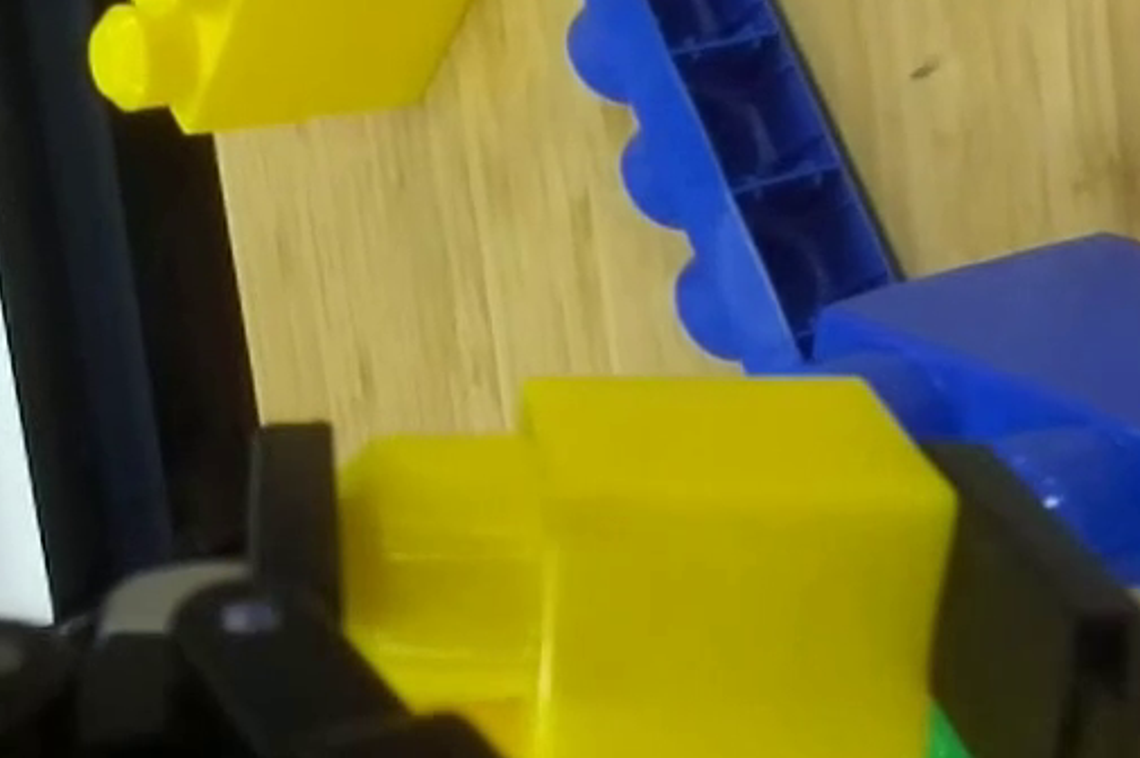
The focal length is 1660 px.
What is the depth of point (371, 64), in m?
0.459
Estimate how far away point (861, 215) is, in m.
0.358
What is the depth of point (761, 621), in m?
0.156
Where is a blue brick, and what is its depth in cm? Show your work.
Pixel: (739, 174)
Endpoints: (626, 181), (816, 93)
Size in the image = √((816 - 626)² + (181 - 93)²) = 209 px
Physical size ≈ 4.6 cm
Depth = focal length · physical size / size in the image = 1660 · 4.6 / 209 = 36.5 cm
